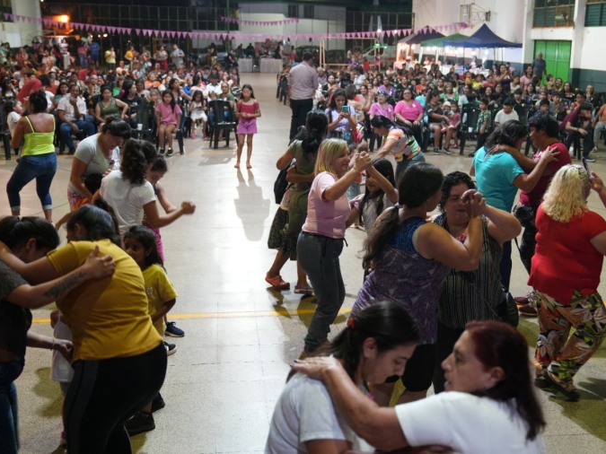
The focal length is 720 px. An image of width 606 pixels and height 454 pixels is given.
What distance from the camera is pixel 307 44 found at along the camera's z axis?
45.4 meters

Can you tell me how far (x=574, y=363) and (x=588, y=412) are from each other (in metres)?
0.30

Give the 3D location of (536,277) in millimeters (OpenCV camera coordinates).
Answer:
(1413, 307, 4321)

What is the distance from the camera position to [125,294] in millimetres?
2979

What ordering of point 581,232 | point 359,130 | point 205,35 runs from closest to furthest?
point 581,232 → point 359,130 → point 205,35

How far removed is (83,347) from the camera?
9.65 feet

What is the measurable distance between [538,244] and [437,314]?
100cm

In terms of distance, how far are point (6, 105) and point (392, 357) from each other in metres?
12.1

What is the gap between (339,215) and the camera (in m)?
4.77

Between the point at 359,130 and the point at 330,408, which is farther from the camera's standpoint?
the point at 359,130

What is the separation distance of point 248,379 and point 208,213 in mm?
4672

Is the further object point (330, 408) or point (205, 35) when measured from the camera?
point (205, 35)

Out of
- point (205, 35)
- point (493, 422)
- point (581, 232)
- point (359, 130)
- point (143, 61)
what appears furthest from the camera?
point (205, 35)

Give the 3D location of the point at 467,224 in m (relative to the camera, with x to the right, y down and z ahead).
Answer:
(0.85, -0.01, 3.72)

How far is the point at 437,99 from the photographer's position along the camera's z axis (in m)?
15.2

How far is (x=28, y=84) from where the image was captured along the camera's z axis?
15.3 m

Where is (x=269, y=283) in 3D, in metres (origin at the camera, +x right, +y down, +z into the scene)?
(-0.30, 0.51, 6.56)

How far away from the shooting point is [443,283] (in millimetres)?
3635

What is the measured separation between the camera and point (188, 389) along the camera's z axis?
15.1 ft

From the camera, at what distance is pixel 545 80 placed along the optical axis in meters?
22.3

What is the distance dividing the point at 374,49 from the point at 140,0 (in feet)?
46.4

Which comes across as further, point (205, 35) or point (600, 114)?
point (205, 35)

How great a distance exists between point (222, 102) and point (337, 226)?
10444 millimetres
